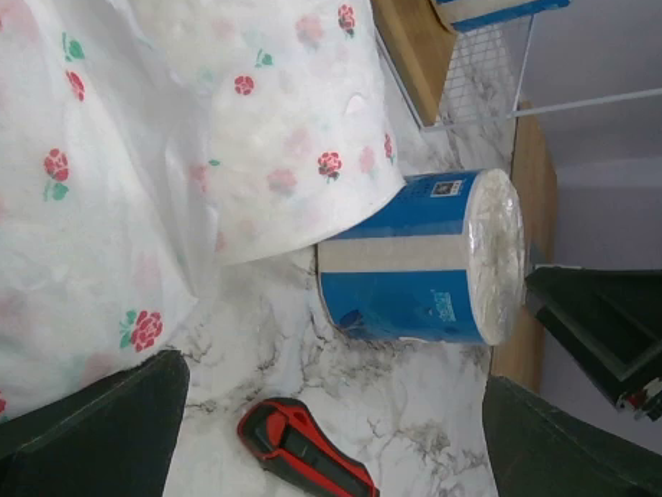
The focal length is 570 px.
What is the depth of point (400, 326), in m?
0.35
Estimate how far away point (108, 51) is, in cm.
10.6
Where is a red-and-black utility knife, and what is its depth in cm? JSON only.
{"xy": [278, 431], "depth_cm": 30.4}
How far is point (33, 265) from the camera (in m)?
0.10
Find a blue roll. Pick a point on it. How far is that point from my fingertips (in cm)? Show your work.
Where the fingertips would meet: pixel (317, 390), depth ≈ 14.9 cm
Blue roll: pixel (429, 270), depth ≈ 31.4 cm
Forward = object depth - fingertip depth = 31.4 - 14.9 = 16.5 cm
Right of the fingertips ≈ 5.5 cm
Down from the fingertips ≈ -4.6 cm
Total distance = √(forward² + right² + down²) = √(16.5² + 5.5² + (-4.6)²) = 18.0 cm
